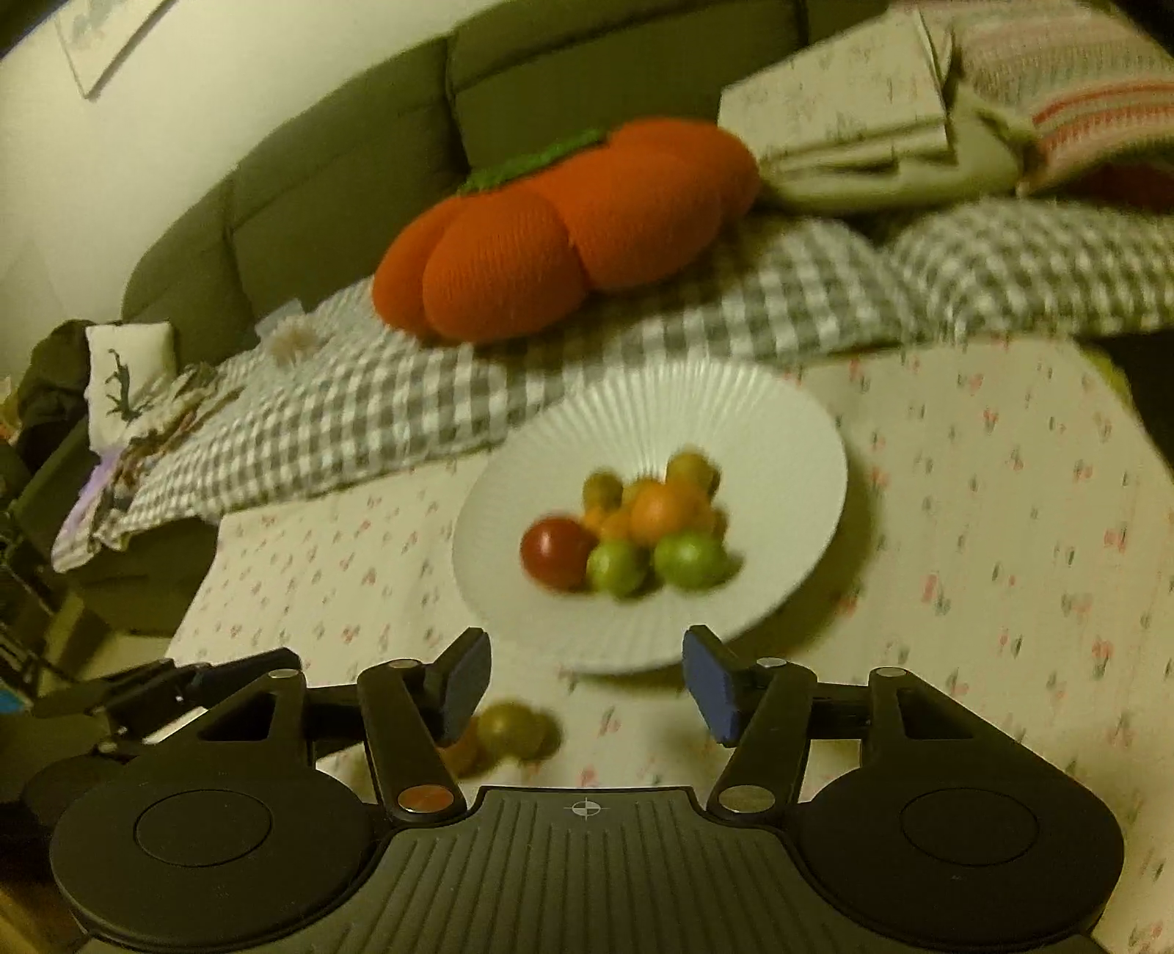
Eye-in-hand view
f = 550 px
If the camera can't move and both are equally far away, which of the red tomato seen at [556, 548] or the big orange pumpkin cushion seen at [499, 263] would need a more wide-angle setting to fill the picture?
The big orange pumpkin cushion
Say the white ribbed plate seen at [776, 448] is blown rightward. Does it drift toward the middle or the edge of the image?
The edge
